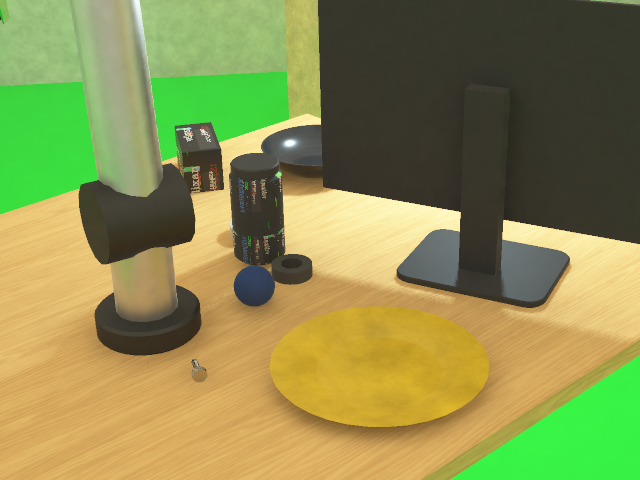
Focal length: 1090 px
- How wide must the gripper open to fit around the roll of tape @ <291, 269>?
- 0.2 feet
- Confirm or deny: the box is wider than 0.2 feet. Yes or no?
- Yes
